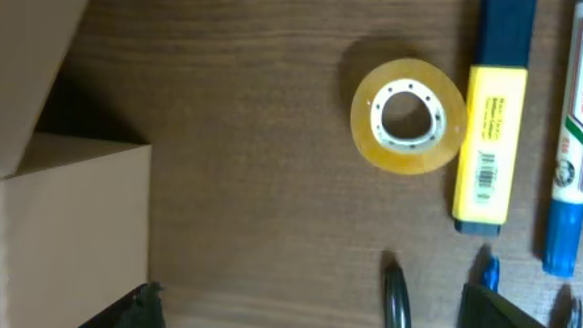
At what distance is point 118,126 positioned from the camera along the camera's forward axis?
0.840ft

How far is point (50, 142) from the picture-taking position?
0.23 meters

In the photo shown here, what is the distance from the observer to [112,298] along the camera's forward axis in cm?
23.0

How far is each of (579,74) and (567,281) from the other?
0.11m

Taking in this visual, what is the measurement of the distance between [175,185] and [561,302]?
223 mm

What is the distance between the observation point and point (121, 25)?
245mm

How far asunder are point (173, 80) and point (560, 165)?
0.21 m

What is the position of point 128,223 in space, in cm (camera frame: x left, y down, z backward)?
(8.8, 3.2, -23.8)

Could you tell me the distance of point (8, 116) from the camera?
157 millimetres

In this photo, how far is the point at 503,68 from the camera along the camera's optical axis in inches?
7.50

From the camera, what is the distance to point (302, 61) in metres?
0.23

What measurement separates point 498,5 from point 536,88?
1.90 inches

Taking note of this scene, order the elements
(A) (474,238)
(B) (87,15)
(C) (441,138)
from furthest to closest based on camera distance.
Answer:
(B) (87,15) > (A) (474,238) > (C) (441,138)

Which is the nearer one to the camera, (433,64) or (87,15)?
(433,64)

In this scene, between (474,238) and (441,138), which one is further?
(474,238)

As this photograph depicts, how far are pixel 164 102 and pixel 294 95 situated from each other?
0.08 meters

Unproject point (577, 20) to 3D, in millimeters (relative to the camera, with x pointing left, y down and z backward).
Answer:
(-132, -67, -186)

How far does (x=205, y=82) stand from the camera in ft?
0.79

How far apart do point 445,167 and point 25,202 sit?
0.19 metres

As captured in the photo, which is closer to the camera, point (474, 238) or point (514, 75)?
point (514, 75)

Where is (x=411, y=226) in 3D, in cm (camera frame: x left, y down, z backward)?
(-6.6, 3.4, -23.0)

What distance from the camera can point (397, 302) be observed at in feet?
0.75

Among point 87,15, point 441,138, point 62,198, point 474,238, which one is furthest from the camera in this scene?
point 87,15
